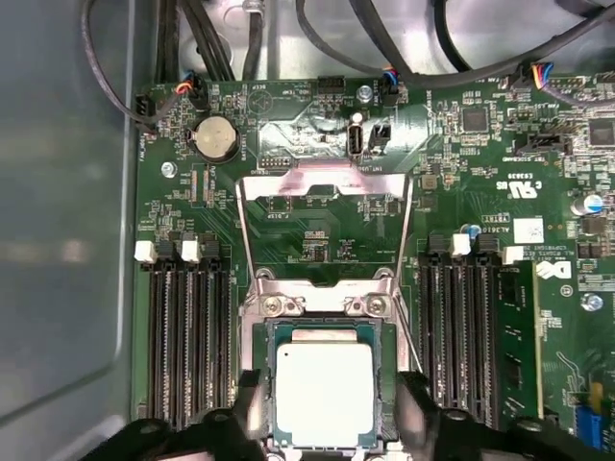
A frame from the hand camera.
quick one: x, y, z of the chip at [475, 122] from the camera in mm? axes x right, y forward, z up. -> (79, 179, 54)
